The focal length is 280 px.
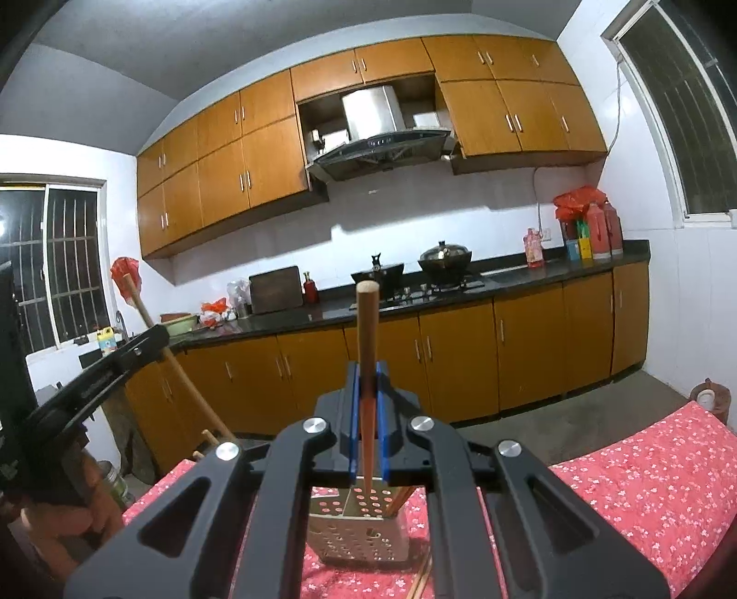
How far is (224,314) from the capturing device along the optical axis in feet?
6.737

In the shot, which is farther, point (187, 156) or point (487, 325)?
point (187, 156)

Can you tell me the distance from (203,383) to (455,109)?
92.96 inches

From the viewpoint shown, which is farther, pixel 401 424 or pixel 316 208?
pixel 316 208

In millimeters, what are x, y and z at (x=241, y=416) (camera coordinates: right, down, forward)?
(-833, 762, 1624)

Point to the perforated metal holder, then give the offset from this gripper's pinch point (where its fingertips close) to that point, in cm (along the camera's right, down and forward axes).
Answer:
(359, 530), offset (-0.9, 21.0, 10.1)

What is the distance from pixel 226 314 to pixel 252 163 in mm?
1172

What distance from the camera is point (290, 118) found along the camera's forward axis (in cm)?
147.6

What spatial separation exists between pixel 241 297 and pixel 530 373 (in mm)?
2004

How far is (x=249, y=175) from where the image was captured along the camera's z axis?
1.574 metres

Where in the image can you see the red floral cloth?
(645, 484)

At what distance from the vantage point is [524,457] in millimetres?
59

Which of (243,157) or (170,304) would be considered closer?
(243,157)

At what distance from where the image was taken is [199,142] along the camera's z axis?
1584 millimetres

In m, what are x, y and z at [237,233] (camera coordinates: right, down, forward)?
(-1.035, -0.537, 2.053)

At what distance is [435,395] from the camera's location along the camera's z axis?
1412 millimetres

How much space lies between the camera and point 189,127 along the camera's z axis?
5.170ft

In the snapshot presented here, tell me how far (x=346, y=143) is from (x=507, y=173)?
1.153m

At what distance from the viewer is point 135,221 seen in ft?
5.841
